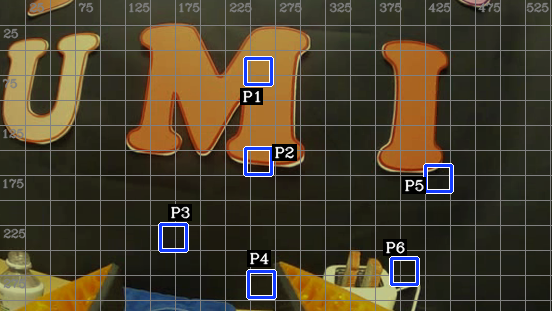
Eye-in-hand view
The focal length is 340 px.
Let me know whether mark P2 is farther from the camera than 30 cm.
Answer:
Yes
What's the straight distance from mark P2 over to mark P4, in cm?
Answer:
28.5 cm
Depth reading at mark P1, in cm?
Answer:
59.5 cm
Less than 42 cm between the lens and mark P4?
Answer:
No
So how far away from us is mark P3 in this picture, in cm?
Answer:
60.0 cm
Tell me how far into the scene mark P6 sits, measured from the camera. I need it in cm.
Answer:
59.0 cm
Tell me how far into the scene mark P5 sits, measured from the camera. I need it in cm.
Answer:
57.5 cm
